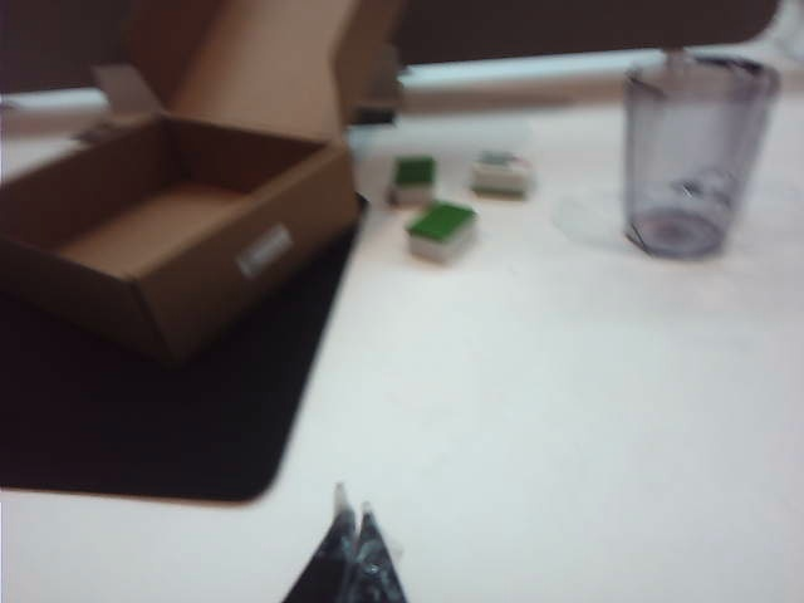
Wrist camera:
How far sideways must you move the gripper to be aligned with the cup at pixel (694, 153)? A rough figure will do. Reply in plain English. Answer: In the left-right direction, the cup at pixel (694, 153) is displaced from the claw by 16 centimetres right.
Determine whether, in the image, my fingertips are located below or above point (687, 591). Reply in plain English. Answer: The fingertips appear above point (687, 591) in the image.
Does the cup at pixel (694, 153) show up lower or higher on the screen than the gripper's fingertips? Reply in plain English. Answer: In the camera image, the cup at pixel (694, 153) appears higher than the gripper's fingertips.
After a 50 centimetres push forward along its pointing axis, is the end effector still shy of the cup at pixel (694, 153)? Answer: No.
